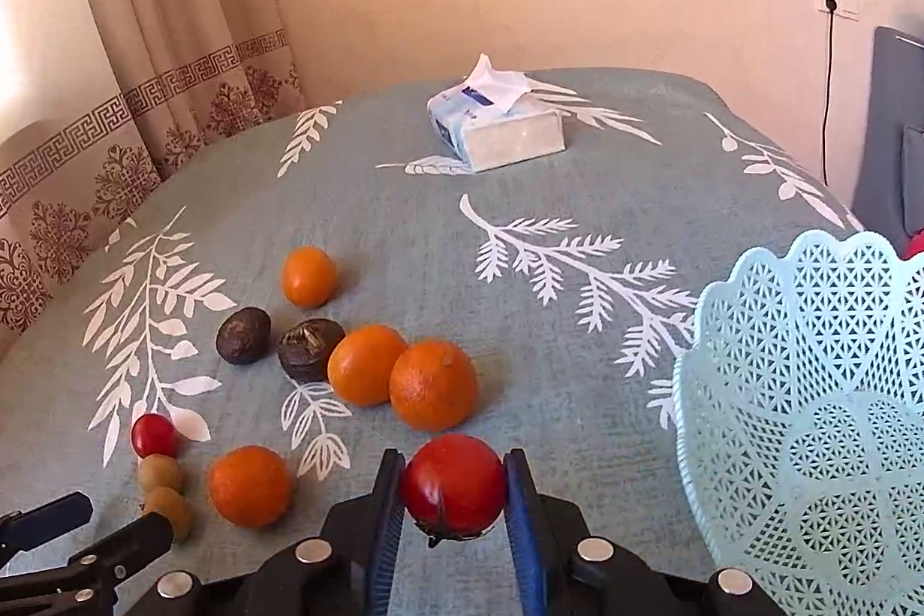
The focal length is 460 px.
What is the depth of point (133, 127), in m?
0.531
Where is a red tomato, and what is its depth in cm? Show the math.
Pixel: (454, 487)
Endpoints: (445, 434), (462, 540)
Span in pixels = √((462 − 445)² + (540 − 434)²) = 107 px
Physical span ≈ 2.7 cm
Depth = focal length × physical span ÷ span in pixels = 460 × 2.7 ÷ 107 = 11.6 cm
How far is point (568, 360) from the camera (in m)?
0.224
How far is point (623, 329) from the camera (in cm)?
23.1
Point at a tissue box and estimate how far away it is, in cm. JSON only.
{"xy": [496, 123], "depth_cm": 35.4}
